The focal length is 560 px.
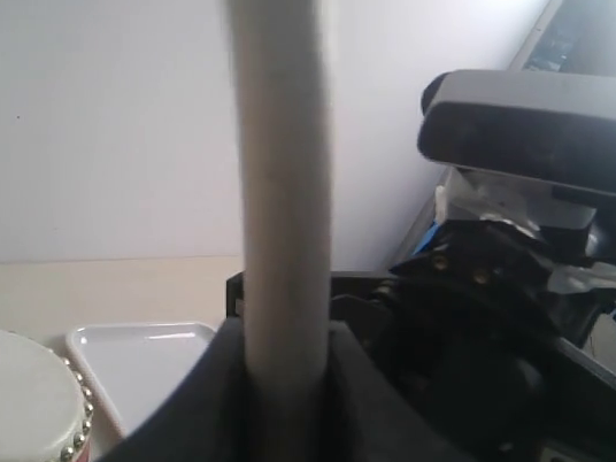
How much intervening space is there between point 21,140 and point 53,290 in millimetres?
166

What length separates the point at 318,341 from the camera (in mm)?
85

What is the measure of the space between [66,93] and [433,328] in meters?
0.487

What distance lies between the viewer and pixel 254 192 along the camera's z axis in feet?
0.245

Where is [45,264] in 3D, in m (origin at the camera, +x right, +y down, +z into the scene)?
(-0.302, 0.039, 0.645)

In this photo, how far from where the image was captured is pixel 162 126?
66.8 cm

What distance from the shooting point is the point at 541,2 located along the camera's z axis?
3.836 feet

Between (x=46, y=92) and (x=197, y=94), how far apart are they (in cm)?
19.2

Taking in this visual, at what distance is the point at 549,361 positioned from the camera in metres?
0.171

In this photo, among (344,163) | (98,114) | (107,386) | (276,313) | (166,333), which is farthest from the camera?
(344,163)

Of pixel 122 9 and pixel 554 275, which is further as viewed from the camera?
pixel 122 9

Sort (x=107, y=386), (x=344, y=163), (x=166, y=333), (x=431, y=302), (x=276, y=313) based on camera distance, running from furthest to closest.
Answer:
(x=344, y=163), (x=166, y=333), (x=107, y=386), (x=431, y=302), (x=276, y=313)

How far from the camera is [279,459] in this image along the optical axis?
0.289ft

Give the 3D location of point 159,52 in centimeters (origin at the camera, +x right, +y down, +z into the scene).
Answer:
(-16.2, -19.4, 60.3)

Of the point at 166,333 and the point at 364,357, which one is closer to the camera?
the point at 364,357

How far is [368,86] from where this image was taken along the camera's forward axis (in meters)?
0.894

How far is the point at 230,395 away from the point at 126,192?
0.641 metres

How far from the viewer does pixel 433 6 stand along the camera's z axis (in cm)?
89.0

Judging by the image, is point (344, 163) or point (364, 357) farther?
point (344, 163)

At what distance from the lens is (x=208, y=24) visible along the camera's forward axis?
63.3 centimetres

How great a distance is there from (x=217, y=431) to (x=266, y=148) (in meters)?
0.038

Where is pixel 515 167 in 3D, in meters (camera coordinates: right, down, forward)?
(0.061, -0.019, 0.169)

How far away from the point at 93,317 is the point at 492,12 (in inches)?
34.16
